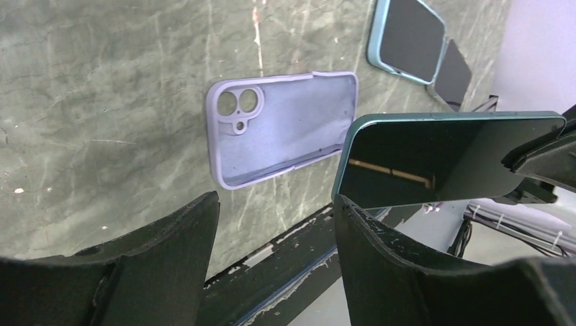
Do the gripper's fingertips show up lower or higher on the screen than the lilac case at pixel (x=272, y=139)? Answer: Lower.
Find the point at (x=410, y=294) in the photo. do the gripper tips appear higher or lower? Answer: Higher.
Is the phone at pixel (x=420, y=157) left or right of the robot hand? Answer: Right.
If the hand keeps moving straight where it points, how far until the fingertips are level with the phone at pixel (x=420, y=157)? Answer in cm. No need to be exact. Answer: Approximately 3 centimetres.
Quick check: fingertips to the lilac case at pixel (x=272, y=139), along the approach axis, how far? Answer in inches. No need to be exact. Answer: Approximately 3 inches.
